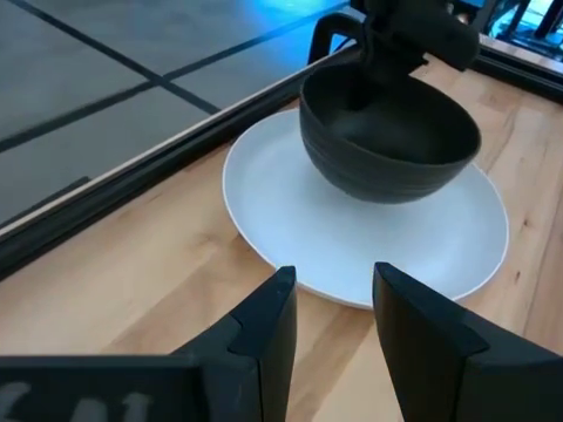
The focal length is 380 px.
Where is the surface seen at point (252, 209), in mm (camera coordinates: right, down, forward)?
(-24, -1, 329)

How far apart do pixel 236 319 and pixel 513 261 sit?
1.094ft

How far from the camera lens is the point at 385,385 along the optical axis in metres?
0.241

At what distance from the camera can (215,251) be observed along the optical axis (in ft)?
0.984

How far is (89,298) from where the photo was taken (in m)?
0.262

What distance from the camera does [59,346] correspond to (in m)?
0.238

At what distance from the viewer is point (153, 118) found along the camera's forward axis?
68.94 inches

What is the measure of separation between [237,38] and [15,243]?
2.449 m

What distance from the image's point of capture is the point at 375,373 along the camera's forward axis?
9.66 inches

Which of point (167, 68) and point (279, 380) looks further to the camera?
point (167, 68)

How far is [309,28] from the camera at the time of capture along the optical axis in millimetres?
2691

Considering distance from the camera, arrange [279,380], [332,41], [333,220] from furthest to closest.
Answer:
[332,41] → [333,220] → [279,380]

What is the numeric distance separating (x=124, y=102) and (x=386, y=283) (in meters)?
1.962

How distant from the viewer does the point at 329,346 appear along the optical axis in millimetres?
255

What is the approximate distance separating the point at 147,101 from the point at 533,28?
2607 mm

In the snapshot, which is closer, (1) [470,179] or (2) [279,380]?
(2) [279,380]

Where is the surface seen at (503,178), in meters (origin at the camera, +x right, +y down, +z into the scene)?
(0.248, -0.036, 0.410)

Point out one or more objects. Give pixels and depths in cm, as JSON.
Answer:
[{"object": "bowl", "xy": [388, 136], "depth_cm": 34.4}]
